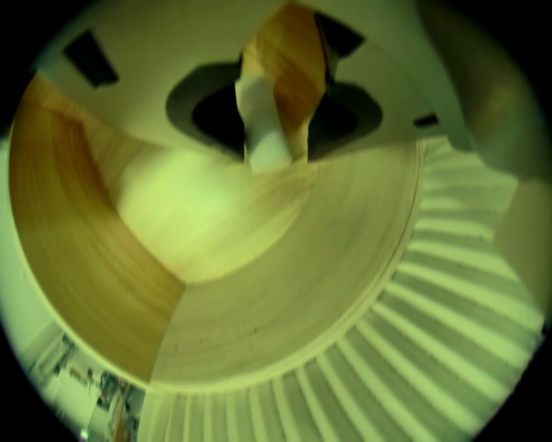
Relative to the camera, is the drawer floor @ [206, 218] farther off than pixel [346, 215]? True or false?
true
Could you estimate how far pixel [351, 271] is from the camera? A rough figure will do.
5 centimetres
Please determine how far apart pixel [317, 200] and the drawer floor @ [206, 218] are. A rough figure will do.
10 centimetres
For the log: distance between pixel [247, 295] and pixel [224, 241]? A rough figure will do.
6 centimetres
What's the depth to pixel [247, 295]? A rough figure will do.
9 centimetres
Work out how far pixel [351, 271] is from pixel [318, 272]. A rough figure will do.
2 centimetres
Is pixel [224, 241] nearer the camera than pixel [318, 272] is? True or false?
false
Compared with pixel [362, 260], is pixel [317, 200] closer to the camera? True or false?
false
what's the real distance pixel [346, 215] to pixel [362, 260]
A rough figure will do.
3 centimetres
